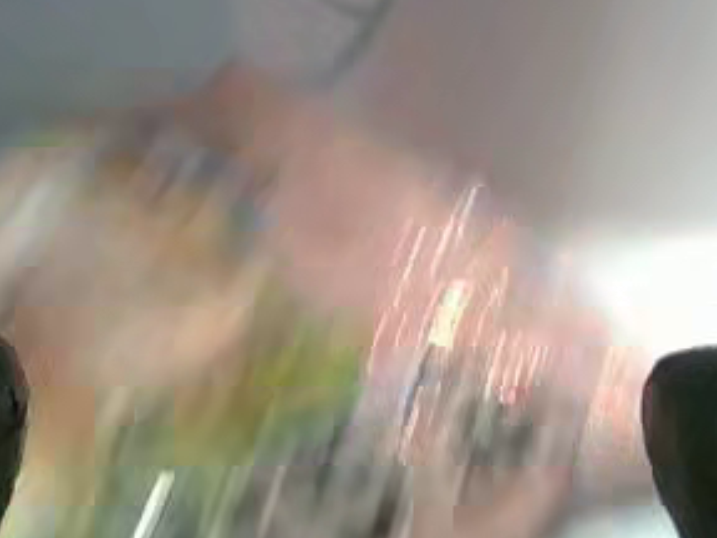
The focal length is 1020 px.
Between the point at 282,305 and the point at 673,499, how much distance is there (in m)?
0.091

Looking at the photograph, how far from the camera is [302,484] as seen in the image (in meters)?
0.149

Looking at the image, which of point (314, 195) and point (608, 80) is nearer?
point (314, 195)

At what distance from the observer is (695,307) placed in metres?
0.282

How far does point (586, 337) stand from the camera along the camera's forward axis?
0.192m

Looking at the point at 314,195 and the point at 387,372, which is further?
the point at 314,195

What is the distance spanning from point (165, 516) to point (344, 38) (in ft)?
0.892

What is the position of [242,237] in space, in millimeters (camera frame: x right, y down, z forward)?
(-22, -6, 190)

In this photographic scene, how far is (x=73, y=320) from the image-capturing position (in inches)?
6.00

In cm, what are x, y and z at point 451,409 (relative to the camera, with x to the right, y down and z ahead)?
(1.5, 2.4, 17.3)

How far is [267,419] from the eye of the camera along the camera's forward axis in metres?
0.155

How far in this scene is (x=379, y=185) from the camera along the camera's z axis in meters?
0.212

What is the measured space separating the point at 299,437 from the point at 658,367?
0.215 feet

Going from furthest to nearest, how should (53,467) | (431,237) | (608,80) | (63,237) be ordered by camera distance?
1. (608,80)
2. (431,237)
3. (63,237)
4. (53,467)

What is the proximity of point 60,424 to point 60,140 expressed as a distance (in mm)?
68

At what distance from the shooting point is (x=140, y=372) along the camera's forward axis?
150 millimetres

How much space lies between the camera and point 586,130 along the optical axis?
0.341m

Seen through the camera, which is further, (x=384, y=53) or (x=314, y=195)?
(x=384, y=53)

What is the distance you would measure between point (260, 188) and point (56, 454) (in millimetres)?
89

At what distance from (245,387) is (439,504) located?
36 millimetres

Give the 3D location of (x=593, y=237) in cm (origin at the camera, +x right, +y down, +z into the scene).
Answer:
(7.6, -1.0, 33.7)

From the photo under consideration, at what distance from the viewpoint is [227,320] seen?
16.7 centimetres

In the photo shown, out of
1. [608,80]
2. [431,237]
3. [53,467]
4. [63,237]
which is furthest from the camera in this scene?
[608,80]
